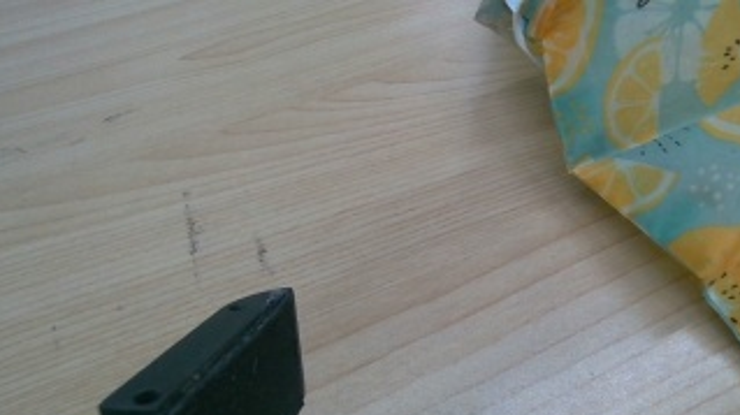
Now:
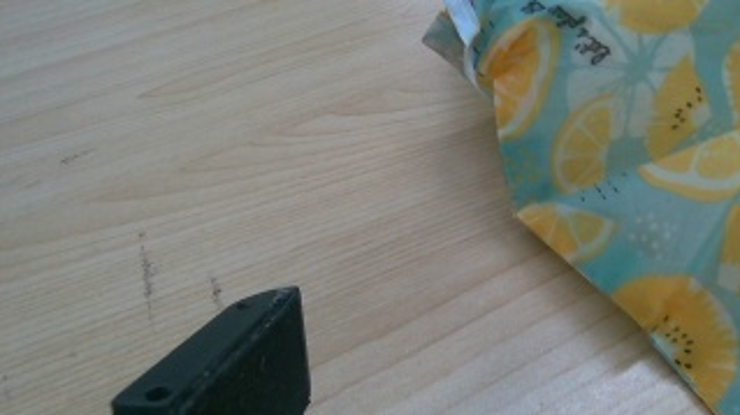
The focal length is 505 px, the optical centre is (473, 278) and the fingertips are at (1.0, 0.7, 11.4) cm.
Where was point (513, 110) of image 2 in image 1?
[563, 64]
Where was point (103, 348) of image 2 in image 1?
[150, 303]
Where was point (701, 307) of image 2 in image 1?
out of view
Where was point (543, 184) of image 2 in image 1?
[598, 136]
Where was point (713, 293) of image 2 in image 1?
out of view
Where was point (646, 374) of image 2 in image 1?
[701, 347]
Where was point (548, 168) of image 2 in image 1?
[601, 118]
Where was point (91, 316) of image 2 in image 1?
[137, 271]
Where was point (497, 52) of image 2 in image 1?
[544, 10]
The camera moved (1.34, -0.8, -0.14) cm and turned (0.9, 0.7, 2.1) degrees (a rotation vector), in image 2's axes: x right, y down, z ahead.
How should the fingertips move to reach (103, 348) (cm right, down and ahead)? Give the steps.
Same point in image 1: (150, 303)
Lens distortion: small
Without the rotation = (150, 303) rotated by (-0.9, -0.7, -2.1) degrees = (142, 323)
Shift in x = 142 - 103 = 39 px
Pixels from centre = 142 - 473 = -331 px
Depth = (focal length · move right - pixels from centre · move ahead) / shift = (505 · 1.34 - (-331) · (-0.14)) / 39 = (676.7 - 46.34) / 39 = 630.36 / 39 = 16.2 cm
Right of the camera = (x - centre x) · depth / focal length = (103 - 473) · 16.2 / 505 = -11.9 cm
Down from the camera = (y - centre y) · depth / focal length = (348 - 278) · 16.2 / 505 = 2.2 cm
Offset = (right, down, depth) - fingertips = (-11.9, 2.2, 16.2) - (1.0, 0.7, 11.4) = (-12.9, 1.5, 4.8) cm
Is that point where the fingertips would close? no
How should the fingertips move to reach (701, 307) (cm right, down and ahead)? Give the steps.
Same point in image 1: out of view, so can't triangulate
Depth by eye ≈ 14.2 cm
Right of the camera = (x - centre x) · depth / focal length = (701 - 473) · 14.2 / 505 = 6.4 cm
Down from the camera = (y - centre y) · depth / focal length = (307 - 278) · 14.2 / 505 = 0.8 cm
Offset = (right, down, depth) - fingertips = (6.4, 0.8, 14.2) - (1.0, 0.7, 11.4) = (5.4, 0.1, 2.8) cm
Is that point where the fingertips would close? no
